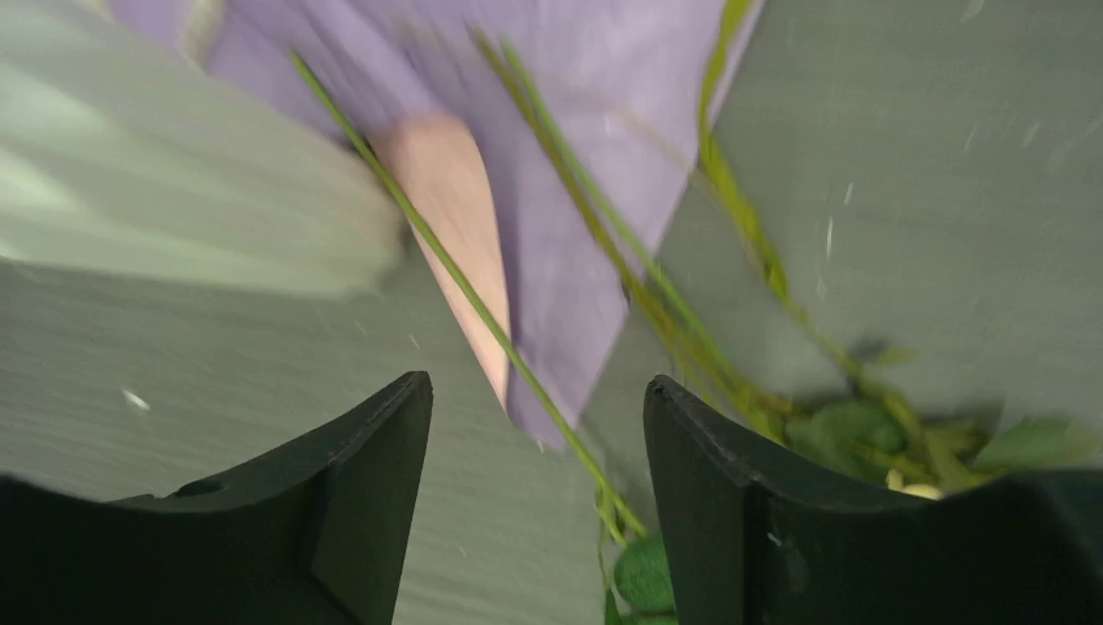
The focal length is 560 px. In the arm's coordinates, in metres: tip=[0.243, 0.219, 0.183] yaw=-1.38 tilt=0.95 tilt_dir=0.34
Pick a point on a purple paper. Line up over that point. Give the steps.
Purple paper: at (388, 51)
Spot straight below the gripper: (598, 371)
Offset right in the image ≈ -0.114 m
Offset up in the image ≈ 0.180 m
Image right, in the arm's axes = (cos(yaw), sin(yaw)) = (cos(-1.38), sin(-1.38)) = (0.190, -0.982)
Image up, in the arm's axes = (-sin(yaw), cos(yaw)) = (0.982, 0.190)
Move = offset right × image right + offset up × image up = -0.114 × (0.190, -0.982) + 0.180 × (0.982, 0.190) = (0.155, 0.146) m
New position = tip + move = (0.243, 0.219) + (0.155, 0.146) = (0.398, 0.365) m
Length of the move = √(0.155² + 0.146²) = 0.213 m
Lined up before moving (within 0.02 m)? 0.213 ≥ 0.02, so no
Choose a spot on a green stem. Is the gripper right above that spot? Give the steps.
Green stem: at (388, 181)
Spot straight below the gripper: (598, 371)
Offset right in the image ≈ -0.108 m
Offset up in the image ≈ 0.102 m
Image right, in the arm's axes = (cos(yaw), sin(yaw)) = (cos(-1.38), sin(-1.38)) = (0.190, -0.982)
Image up, in the arm's axes = (-sin(yaw), cos(yaw)) = (0.982, 0.190)
Move = offset right × image right + offset up × image up = -0.108 × (0.190, -0.982) + 0.102 × (0.982, 0.190) = (0.080, 0.125) m
New position = tip + move = (0.243, 0.219) + (0.080, 0.125) = (0.323, 0.344) m
Length of the move = √(0.080² + 0.125²) = 0.148 m
Lined up (within 0.02 m)? 0.148 ≥ 0.02, so no
